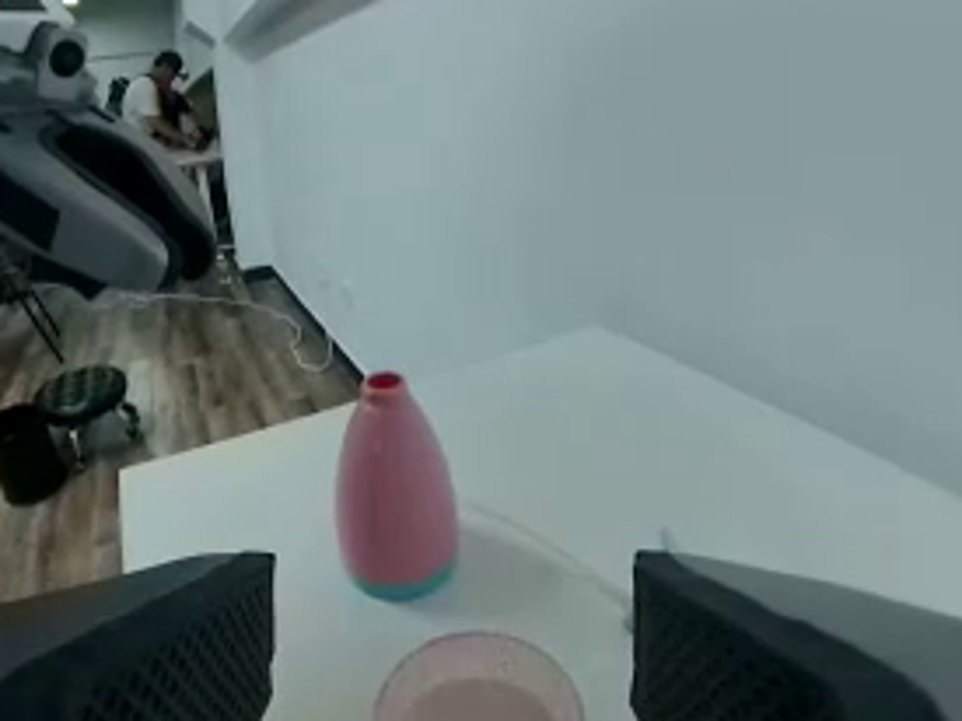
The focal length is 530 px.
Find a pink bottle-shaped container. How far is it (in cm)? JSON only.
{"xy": [393, 491], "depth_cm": 30.5}
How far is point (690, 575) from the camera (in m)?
0.08
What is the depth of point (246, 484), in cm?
44.3
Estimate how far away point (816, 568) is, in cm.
31.5
